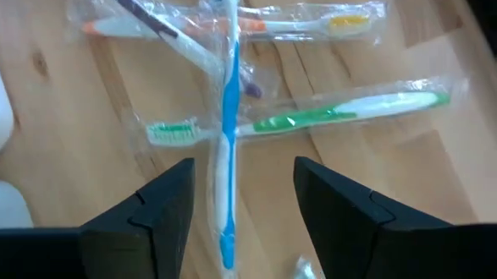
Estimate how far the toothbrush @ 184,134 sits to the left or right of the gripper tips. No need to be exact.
36mm left

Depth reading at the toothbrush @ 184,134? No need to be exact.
170mm

